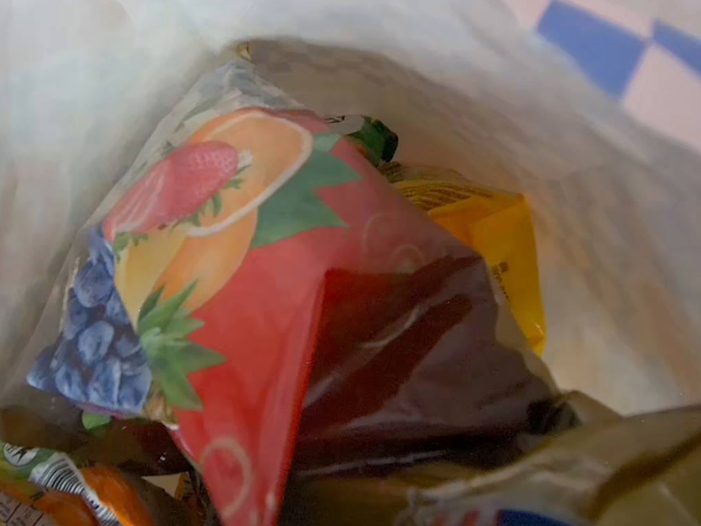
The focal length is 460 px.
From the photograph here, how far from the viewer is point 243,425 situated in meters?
0.076

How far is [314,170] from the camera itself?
0.331 ft

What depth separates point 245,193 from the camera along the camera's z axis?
97 millimetres

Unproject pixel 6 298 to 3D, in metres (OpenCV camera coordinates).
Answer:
(-0.126, 0.013, 0.150)

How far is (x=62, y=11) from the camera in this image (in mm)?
118

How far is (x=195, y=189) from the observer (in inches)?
3.99

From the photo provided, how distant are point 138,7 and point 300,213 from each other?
102 mm

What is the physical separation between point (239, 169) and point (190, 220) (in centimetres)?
1.6

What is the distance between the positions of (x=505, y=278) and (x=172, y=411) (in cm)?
15.5

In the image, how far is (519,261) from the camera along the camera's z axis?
0.204 metres

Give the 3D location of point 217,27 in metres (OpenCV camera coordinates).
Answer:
(-0.050, -0.084, 0.160)

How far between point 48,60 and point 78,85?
1.6 cm

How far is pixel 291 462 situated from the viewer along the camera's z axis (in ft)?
0.286

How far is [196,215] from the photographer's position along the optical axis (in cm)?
9.8

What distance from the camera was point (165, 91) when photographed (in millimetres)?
177

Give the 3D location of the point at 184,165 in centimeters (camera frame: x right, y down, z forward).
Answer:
(-4.1, -2.2, 10.6)
